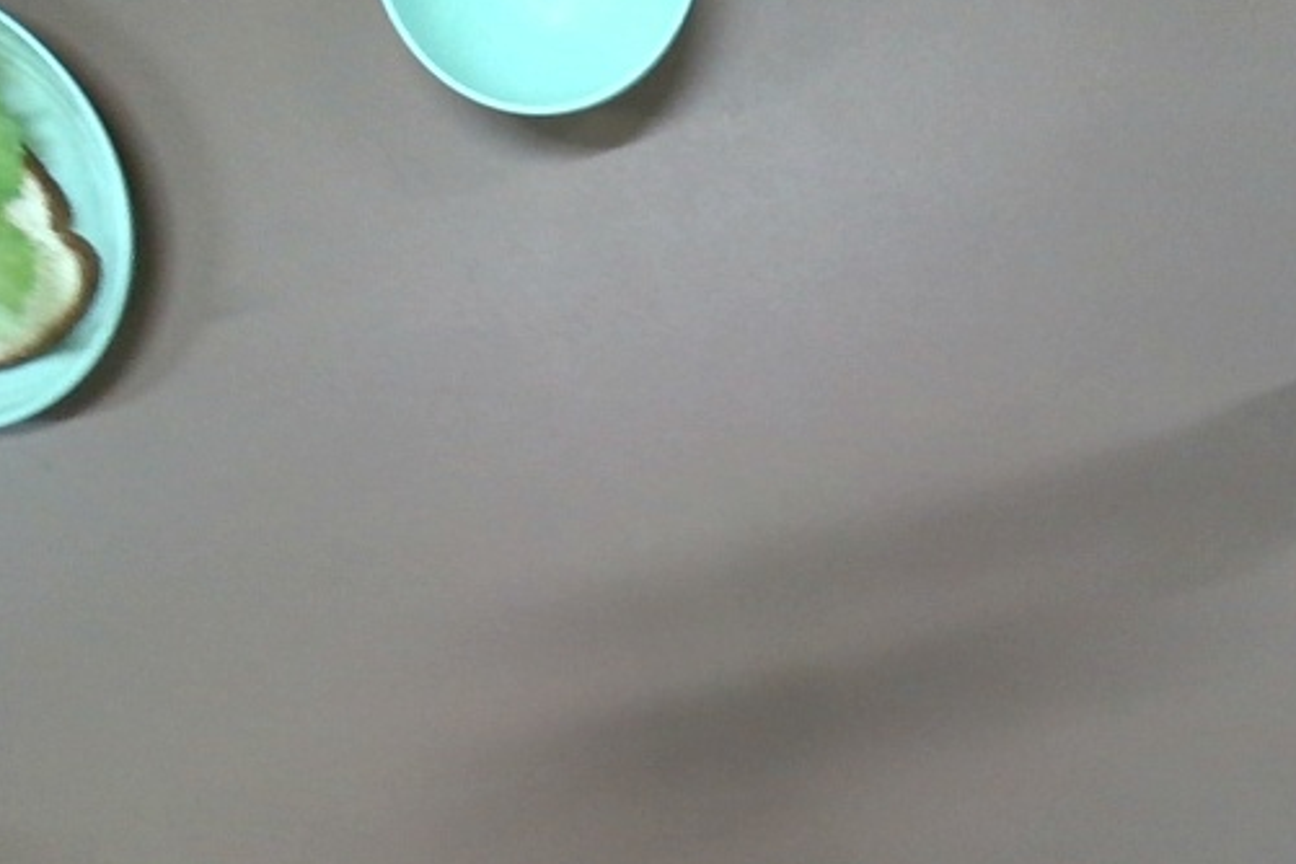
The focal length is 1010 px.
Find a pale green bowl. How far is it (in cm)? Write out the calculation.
Location: (526, 24)
Endpoints: (397, 27), (679, 27)
Apparent size = 679 − 397 = 282 px
Physical size ≈ 11.6 cm
Distance = focal length × physical size / apparent size = 1010 × 11.6 / 282 = 41.5 cm
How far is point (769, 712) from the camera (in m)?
0.522
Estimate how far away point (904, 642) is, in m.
0.512
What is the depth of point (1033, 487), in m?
0.492
